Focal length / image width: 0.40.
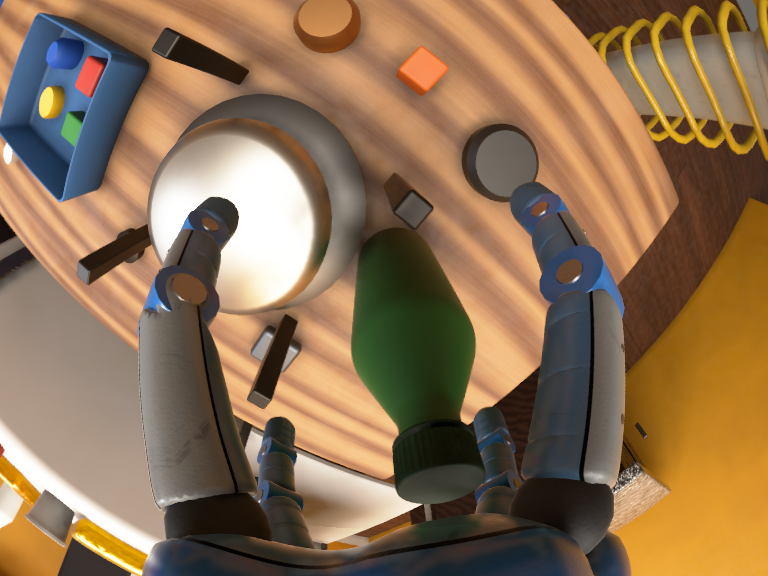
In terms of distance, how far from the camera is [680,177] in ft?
3.366

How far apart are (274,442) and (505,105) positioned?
297 mm

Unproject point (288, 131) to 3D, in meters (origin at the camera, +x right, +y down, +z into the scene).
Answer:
(-0.070, -0.115, 0.198)

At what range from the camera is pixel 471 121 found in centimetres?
22.4

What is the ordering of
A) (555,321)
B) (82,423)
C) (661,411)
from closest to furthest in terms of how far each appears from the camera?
(555,321) → (82,423) → (661,411)

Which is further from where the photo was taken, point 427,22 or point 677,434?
point 677,434

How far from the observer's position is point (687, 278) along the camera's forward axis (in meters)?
1.306

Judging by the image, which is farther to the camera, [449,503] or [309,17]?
[449,503]

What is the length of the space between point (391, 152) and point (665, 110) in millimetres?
649

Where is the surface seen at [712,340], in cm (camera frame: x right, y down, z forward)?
(205.9, 32.9, 110.6)

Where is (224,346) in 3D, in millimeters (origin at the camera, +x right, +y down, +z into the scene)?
(-181, 66, 312)

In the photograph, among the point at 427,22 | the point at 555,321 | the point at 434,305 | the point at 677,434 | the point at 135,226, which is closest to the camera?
the point at 555,321

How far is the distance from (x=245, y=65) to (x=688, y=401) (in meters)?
2.302

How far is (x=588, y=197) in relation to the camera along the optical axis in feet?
0.835

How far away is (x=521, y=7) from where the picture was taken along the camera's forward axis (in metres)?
0.173

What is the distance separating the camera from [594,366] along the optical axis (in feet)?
0.144

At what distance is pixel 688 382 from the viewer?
3.778 feet

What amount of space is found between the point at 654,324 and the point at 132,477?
2437 mm

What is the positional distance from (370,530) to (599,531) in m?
3.394

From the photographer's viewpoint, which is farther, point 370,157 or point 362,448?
point 362,448

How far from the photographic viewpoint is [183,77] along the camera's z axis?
0.188m

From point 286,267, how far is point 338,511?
2.972 feet

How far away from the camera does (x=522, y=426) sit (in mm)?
1049
